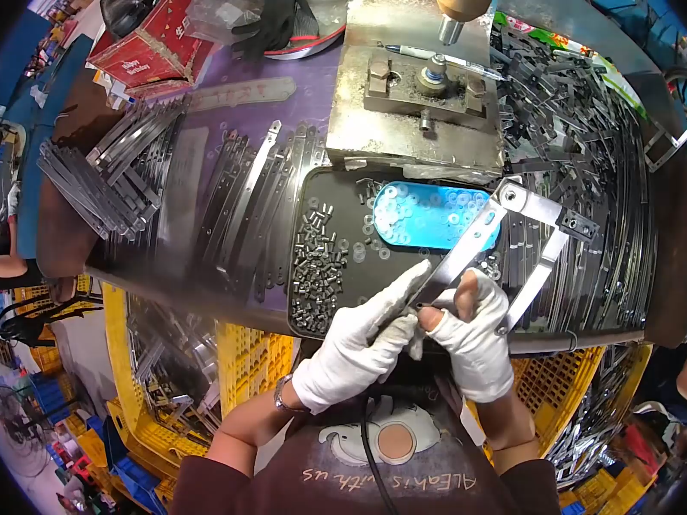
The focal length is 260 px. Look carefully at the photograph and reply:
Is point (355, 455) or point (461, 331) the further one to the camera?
point (355, 455)

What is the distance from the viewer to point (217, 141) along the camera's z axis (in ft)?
1.22

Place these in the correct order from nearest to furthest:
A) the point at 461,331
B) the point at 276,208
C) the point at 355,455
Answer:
the point at 461,331 → the point at 355,455 → the point at 276,208

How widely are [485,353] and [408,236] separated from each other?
0.15m

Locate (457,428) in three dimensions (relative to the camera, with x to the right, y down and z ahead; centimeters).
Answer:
(14.6, 22.2, 26.4)

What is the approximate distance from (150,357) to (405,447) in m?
0.69

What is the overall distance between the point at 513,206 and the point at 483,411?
10.14 inches

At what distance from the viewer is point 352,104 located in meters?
0.23

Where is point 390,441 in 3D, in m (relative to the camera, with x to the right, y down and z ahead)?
(0.048, 0.192, 0.223)

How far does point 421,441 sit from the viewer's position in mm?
217

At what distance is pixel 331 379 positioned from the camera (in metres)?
0.20

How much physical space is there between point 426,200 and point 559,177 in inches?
11.70

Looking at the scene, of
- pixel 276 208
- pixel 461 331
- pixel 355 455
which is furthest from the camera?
pixel 276 208

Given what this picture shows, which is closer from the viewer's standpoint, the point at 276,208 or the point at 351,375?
the point at 351,375

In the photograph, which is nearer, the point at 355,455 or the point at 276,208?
the point at 355,455

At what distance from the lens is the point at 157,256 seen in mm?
392

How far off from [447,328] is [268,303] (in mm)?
274

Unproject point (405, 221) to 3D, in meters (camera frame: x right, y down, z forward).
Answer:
(0.069, -0.040, 0.287)

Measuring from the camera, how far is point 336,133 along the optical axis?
231mm

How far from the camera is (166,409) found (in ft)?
2.05

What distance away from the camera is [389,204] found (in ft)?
0.94

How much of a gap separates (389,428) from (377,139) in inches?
11.75

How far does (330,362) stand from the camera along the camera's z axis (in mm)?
207
